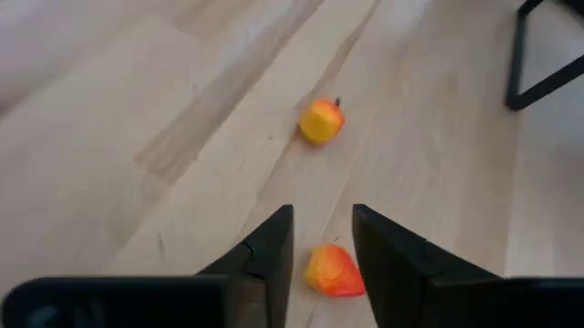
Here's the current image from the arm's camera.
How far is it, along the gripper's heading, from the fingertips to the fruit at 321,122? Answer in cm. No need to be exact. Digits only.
10
